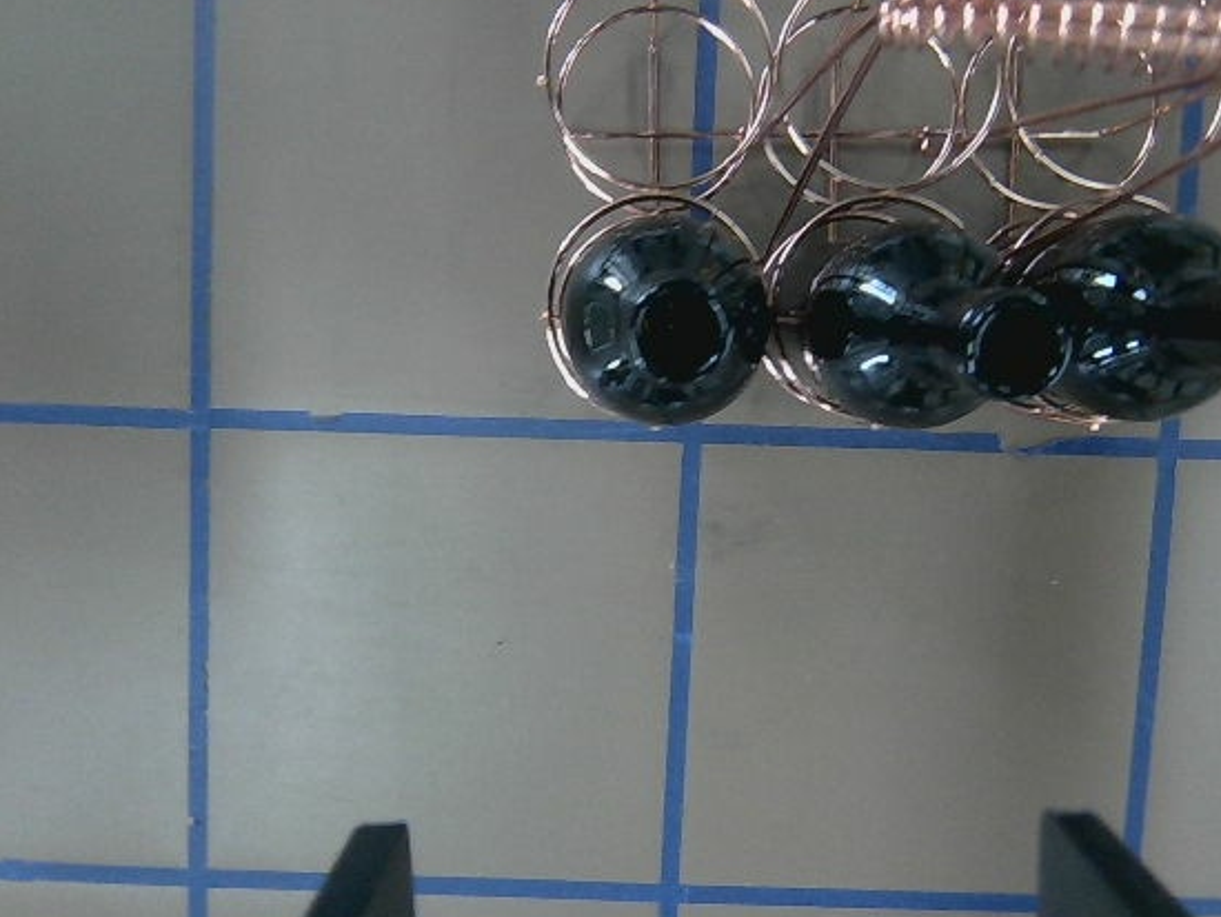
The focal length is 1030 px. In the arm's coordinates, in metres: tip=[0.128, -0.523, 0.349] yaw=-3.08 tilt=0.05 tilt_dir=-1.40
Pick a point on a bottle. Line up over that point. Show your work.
Bottle: at (1166, 311)
Going straight down, the gripper lands at: (673, 550)
Offset right in the image: about 0.150 m
Offset up in the image: about 0.096 m
Image right, in the arm's axes = (cos(yaw), sin(yaw)) = (cos(-3.08), sin(-3.08)) = (-0.998, -0.062)
Image up, in the arm's axes = (-sin(yaw), cos(yaw)) = (0.062, -0.998)
Move = offset right * image right + offset up * image up = 0.150 * (-0.998, -0.062) + 0.096 * (0.062, -0.998) = (-0.144, -0.105) m
New position = tip + move = (0.128, -0.523) + (-0.144, -0.105) = (-0.016, -0.628) m
Length of the move = sqrt((-0.144)^2 + (-0.105)^2) = 0.178 m
Lined up before the move (within 0.02 m)? 0.178 >= 0.02, so no
